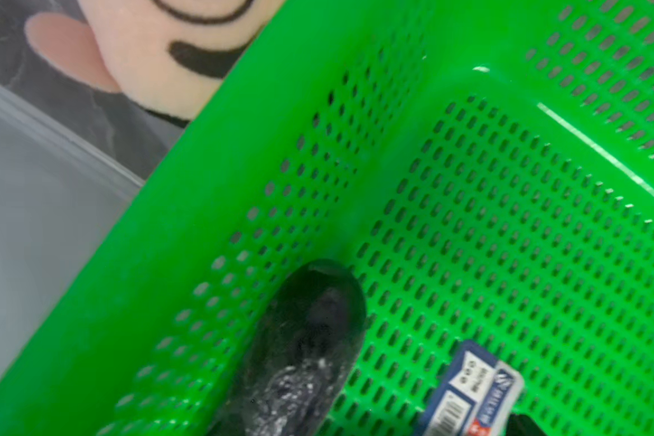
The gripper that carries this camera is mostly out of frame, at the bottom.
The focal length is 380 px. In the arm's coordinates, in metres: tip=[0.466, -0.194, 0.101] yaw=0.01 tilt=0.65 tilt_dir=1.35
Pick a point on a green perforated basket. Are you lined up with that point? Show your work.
Green perforated basket: at (574, 103)
Where the gripper would land if lowered straight down: (354, 370)
Error right in the image: about 0.109 m
Error up in the image: about 0.120 m
Image right, in the arm's axes = (cos(yaw), sin(yaw)) = (cos(0.01), sin(0.01)) = (1.000, 0.010)
Image up, in the arm's axes = (-sin(yaw), cos(yaw)) = (-0.010, 1.000)
Move = error right * image right + error up * image up = 0.109 * (1.000, 0.010) + 0.120 * (-0.010, 1.000) = (0.108, 0.121) m
Goal = tip + move = (0.466, -0.194) + (0.108, 0.121) = (0.574, -0.073) m
Distance to move = sqrt(0.108^2 + 0.121^2) = 0.162 m
Lined up (within 0.02 m)? 0.162 >= 0.02, so no
